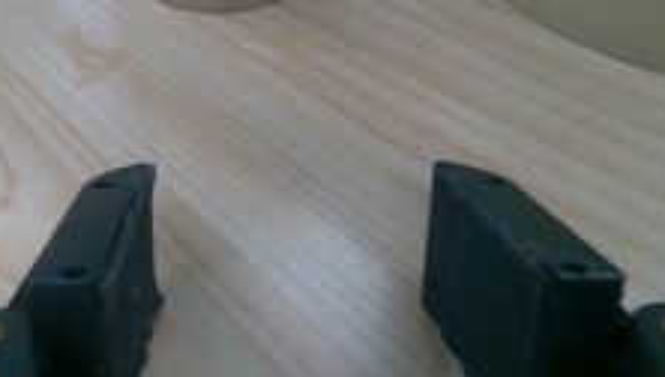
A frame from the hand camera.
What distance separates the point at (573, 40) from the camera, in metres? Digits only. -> 0.147
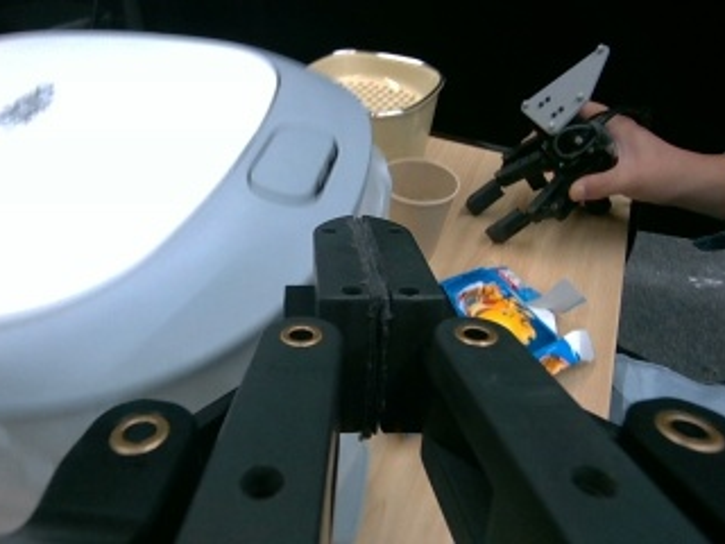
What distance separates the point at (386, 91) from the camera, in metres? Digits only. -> 0.532
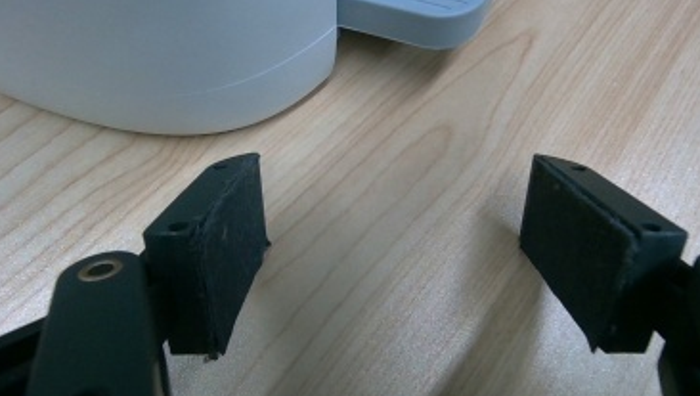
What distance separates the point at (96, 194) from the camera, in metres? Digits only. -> 0.113
